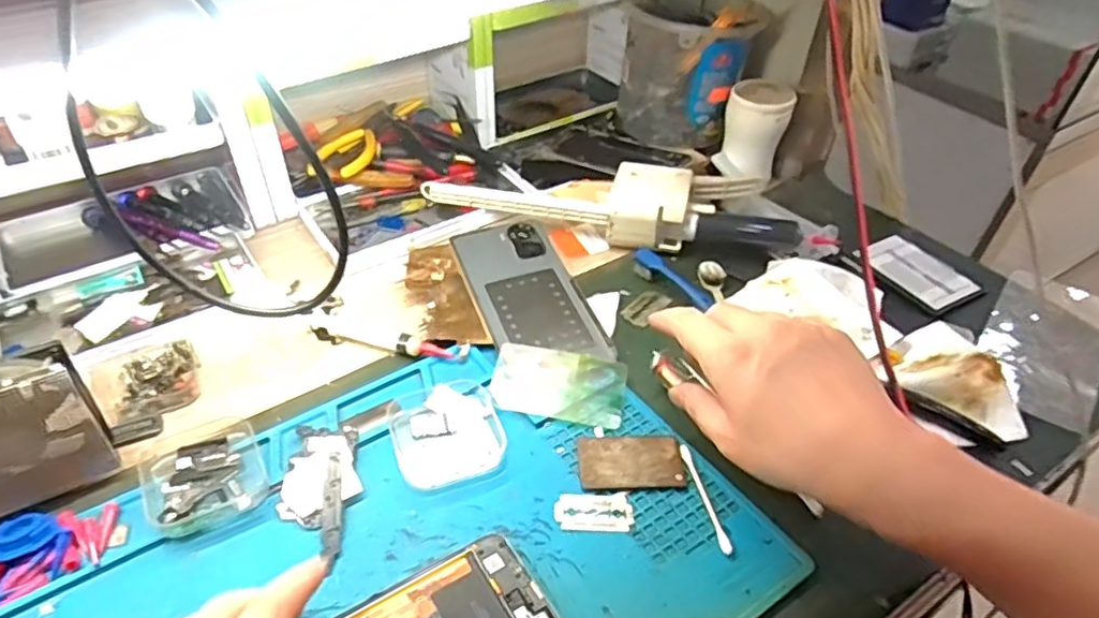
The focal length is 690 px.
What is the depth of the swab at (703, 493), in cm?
39.2
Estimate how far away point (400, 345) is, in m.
0.473
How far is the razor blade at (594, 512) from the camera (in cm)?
38.5
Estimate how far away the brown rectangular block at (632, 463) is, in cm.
40.8
